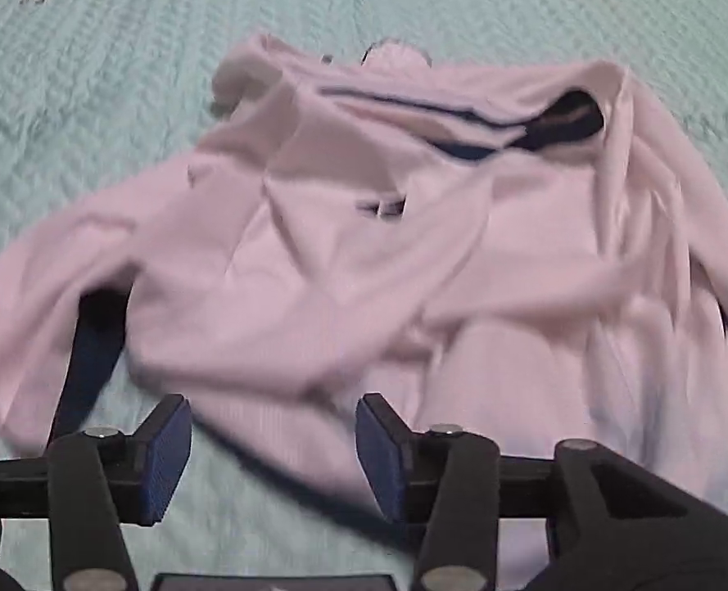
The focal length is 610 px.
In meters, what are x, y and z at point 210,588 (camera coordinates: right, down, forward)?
(-0.016, 0.033, 0.060)

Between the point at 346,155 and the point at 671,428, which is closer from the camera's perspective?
the point at 671,428

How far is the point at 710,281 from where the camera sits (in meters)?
0.30

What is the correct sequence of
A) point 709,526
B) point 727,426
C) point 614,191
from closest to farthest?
point 709,526
point 727,426
point 614,191

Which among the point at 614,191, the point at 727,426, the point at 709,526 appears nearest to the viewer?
the point at 709,526

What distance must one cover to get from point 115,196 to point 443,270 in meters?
0.18

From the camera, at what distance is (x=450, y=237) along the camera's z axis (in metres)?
0.33

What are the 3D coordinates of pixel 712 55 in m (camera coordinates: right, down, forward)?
(0.386, -0.246, 0.543)

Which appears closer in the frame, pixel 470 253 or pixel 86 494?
pixel 86 494

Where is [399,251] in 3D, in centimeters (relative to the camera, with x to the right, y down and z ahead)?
(1.9, -2.3, 32.6)

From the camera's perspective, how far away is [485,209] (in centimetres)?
33.7

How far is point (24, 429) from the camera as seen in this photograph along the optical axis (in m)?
0.24

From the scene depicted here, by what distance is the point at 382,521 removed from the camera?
0.24 metres

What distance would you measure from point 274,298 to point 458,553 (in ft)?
0.81

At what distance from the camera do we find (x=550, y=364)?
284 mm

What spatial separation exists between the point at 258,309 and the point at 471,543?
241 millimetres

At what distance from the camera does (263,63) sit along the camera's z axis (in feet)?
1.15

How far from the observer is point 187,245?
12.23 inches

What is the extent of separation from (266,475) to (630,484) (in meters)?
0.19

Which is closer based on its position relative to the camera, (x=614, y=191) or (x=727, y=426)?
(x=727, y=426)

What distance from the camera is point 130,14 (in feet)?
1.64

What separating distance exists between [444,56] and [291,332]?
0.30m

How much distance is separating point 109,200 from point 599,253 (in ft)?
0.87
